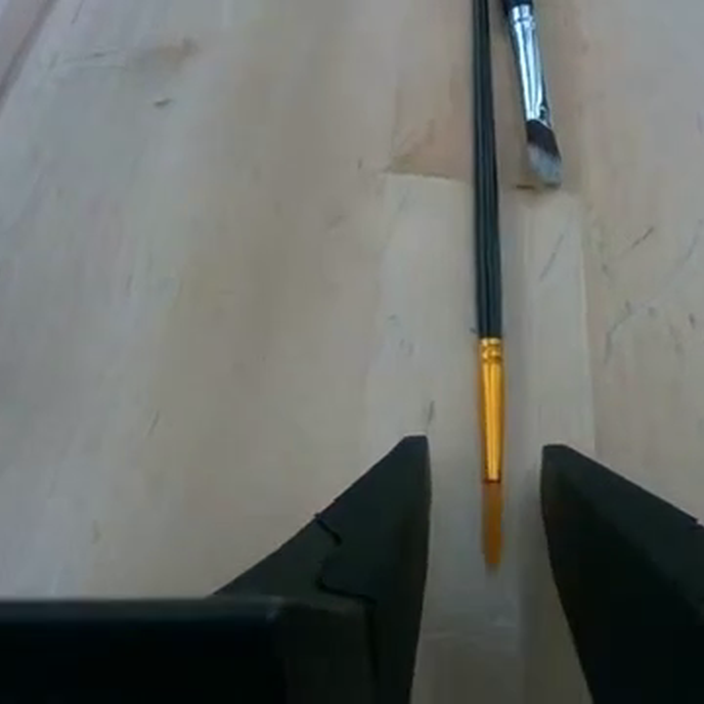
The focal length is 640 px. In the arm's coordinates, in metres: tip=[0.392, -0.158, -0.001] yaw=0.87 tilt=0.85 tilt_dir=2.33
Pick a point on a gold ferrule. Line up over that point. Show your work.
Gold ferrule: pixel (487, 401)
Where the gripper would land: (486, 468)
Gap right in the image ≈ -0.002 m
Gap up in the image ≈ 0.004 m
Image right, in the arm's axes = (cos(yaw), sin(yaw)) = (cos(0.87), sin(0.87)) = (0.645, 0.764)
Image up, in the arm's axes = (-sin(yaw), cos(yaw)) = (-0.764, 0.645)
Move = gap right · image right + gap up · image up = -0.002 · (0.645, 0.764) + 0.004 · (-0.764, 0.645) = (-0.004, 0.001) m
Target = tip + move = (0.392, -0.158) + (-0.004, 0.001) = (0.388, -0.157) m
Distance to move = √((-0.004)² + 0.001²) = 0.004 m
Lined up before the move (within 0.02 m)? 0.004 < 0.02, so yes
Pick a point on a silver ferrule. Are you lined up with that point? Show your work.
Silver ferrule: pixel (530, 79)
Where the gripper would land: (486, 468)
Gap right in the image ≈ 0.008 m
Gap up in the image ≈ 0.072 m
Image right, in the arm's axes = (cos(yaw), sin(yaw)) = (cos(0.87), sin(0.87)) = (0.645, 0.764)
Image up, in the arm's axes = (-sin(yaw), cos(yaw)) = (-0.764, 0.645)
Move = gap right · image right + gap up · image up = 0.008 · (0.645, 0.764) + 0.072 · (-0.764, 0.645) = (-0.050, 0.053) m
Target = tip + move = (0.392, -0.158) + (-0.050, 0.053) = (0.342, -0.105) m
Distance to move = √((-0.050)² + 0.053²) = 0.073 m
Lined up (within 0.02 m)? 0.073 ≥ 0.02, so no
